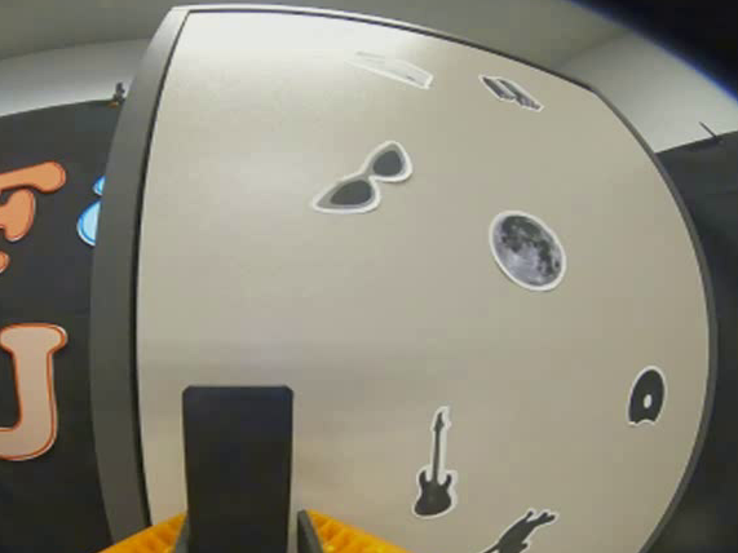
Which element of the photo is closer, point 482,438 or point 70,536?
point 482,438

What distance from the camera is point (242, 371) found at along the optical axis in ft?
0.458

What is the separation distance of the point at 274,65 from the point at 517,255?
0.522ft

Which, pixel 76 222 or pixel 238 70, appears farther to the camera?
pixel 76 222

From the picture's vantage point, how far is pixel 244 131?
167 mm

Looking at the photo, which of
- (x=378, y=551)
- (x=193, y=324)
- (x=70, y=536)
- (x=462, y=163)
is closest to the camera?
(x=378, y=551)

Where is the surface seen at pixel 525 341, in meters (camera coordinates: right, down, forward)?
(0.074, 0.030, 0.179)

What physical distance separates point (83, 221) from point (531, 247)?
71.3 centimetres

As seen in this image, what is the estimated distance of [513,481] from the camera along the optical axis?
0.166 m

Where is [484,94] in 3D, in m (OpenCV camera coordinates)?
(0.082, -0.132, 0.232)

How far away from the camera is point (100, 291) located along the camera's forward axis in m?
0.130

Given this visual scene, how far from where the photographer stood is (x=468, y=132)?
21.5 centimetres

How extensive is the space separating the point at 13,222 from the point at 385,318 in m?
0.760

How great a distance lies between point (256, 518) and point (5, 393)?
669 millimetres

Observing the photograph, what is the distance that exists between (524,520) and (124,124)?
0.290 metres

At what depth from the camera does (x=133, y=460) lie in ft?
0.387

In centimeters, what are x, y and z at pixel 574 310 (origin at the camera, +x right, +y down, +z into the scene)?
(11.1, 1.3, 19.8)

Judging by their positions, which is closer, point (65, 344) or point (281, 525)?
point (281, 525)

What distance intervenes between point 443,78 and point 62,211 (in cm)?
69.9

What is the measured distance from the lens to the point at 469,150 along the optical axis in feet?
0.687

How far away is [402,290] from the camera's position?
0.554 feet

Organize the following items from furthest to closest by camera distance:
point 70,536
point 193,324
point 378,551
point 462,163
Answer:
1. point 70,536
2. point 462,163
3. point 193,324
4. point 378,551

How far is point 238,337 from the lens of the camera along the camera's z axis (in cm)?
14.3
